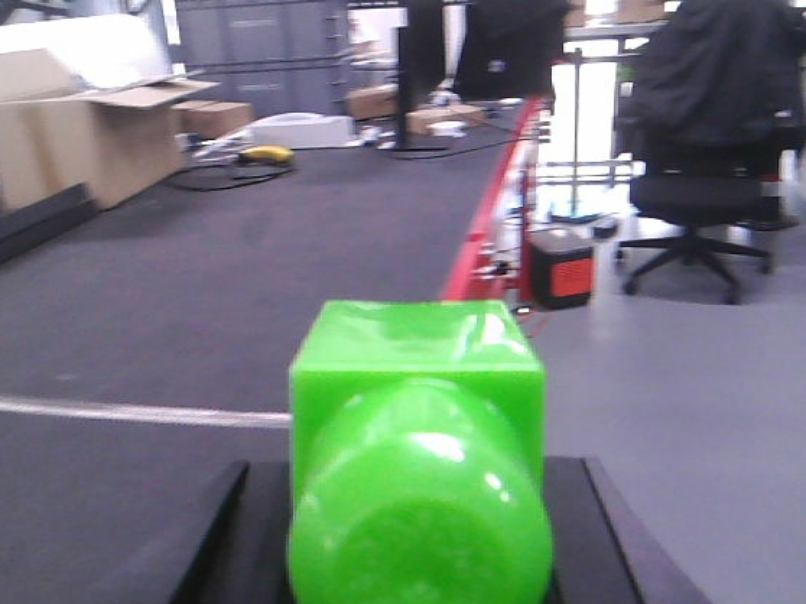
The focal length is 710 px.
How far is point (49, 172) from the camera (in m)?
1.61
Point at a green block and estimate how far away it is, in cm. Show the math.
Location: (415, 424)
Endpoints: (292, 491), (542, 491)
Span in the image = 542 - 292 = 250 px
True span: about 3.2 cm
Depth = focal length * true span / span in the image = 710 * 3.2 / 250 = 9.1 cm
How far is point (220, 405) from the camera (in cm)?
84.6
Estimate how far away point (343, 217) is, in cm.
152.2
